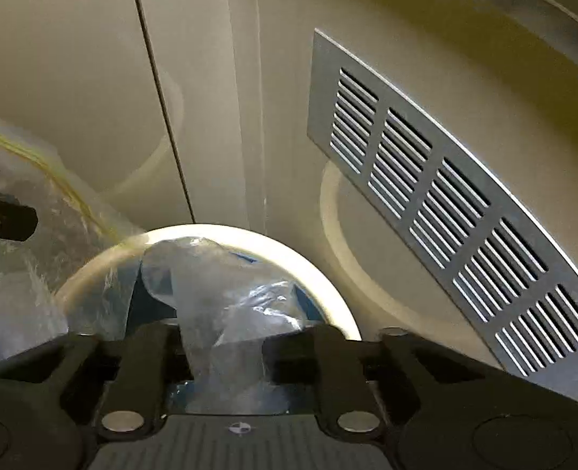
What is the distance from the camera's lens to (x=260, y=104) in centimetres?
31.3

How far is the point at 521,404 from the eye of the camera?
0.191 feet

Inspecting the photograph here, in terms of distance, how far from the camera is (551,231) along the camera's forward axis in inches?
5.28

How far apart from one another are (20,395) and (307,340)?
0.211 feet

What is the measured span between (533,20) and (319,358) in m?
0.12

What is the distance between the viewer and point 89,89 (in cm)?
25.0

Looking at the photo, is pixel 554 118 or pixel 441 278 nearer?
pixel 554 118

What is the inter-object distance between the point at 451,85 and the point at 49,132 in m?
0.27

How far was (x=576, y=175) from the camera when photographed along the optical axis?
11.3 cm

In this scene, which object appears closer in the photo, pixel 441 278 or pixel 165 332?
pixel 165 332

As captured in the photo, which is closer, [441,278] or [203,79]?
[441,278]

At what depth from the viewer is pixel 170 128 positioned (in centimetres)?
32.6

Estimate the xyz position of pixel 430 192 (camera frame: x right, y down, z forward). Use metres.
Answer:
(0.072, -0.020, 0.193)

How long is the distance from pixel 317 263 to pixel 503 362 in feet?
0.69

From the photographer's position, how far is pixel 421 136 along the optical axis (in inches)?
7.03

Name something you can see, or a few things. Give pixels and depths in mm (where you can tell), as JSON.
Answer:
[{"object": "slotted metal vent grille", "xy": [460, 217], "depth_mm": 181}, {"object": "crumpled clear plastic bag", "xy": [214, 281]}]

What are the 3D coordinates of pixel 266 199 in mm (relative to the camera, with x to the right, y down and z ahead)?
(-22, -36, 404)

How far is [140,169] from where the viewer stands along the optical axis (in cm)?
33.9
